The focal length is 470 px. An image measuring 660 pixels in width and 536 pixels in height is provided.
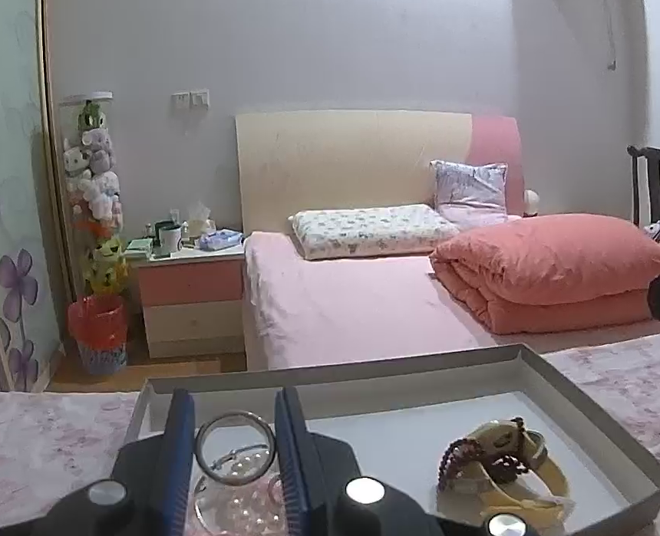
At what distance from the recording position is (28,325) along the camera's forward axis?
1574 millimetres

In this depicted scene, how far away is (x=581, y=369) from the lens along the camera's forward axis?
420 millimetres

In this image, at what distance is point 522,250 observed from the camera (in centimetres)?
121.2

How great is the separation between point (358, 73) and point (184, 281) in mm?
1284

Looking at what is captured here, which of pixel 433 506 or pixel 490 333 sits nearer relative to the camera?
pixel 433 506

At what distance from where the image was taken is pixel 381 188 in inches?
87.84

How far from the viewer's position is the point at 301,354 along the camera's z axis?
1114mm

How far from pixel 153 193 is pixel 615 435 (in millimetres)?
2138

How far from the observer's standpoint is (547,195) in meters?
2.537

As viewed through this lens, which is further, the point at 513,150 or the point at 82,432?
the point at 513,150

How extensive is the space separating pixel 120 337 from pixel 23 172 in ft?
2.681

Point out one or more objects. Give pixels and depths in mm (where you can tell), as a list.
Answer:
- shallow grey tray [614, 441]: 273 mm
- brown beaded strand [476, 464]
- thin silver ring-shaped bangle [235, 441]

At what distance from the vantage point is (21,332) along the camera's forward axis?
1493mm

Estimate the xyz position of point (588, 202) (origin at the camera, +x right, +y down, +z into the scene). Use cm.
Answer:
(163.6, -41.1, 261.8)

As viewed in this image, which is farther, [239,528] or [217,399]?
[217,399]

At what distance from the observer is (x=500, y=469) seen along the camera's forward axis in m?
0.263

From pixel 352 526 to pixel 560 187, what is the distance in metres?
2.887

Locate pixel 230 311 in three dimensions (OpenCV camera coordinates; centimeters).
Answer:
(-41.3, 18.3, 193.6)
